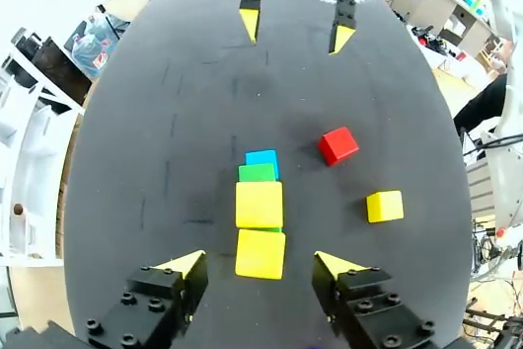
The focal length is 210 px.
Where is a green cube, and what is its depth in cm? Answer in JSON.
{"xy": [261, 172], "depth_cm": 17.3}
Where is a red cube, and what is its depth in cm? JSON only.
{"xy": [338, 144], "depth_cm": 20.8}
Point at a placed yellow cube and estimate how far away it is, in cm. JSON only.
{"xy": [384, 206], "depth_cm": 18.8}
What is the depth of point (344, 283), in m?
0.07
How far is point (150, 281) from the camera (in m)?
0.07
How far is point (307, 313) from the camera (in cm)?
19.1
